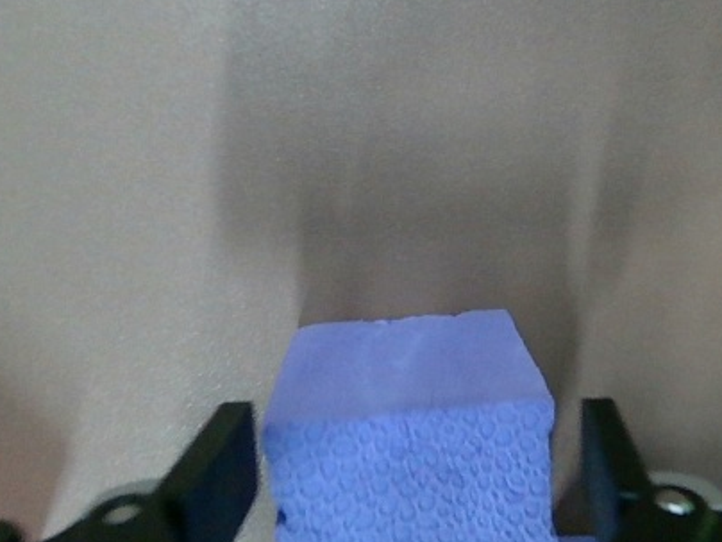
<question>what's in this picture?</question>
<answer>a bluish-purple block with a bumpy textured front sits between two dark gripper fingers, on a plain greyish surface with soft shadows.</answer>
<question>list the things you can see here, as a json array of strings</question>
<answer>["bluish-purple textured block", "left gripper finger", "right gripper finger", "greyish surface"]</answer>
<question>What's the straight-line gap from fingertip to the violet block at (408, 473)? (Unit: cm) Roughly is fine. Digits only.</question>
<answer>3</answer>
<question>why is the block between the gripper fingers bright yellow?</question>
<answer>it isn't yellow, the block is bluish-purple.</answer>
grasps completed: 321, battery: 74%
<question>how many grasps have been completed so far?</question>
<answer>321 grasps have been completed.</answer>
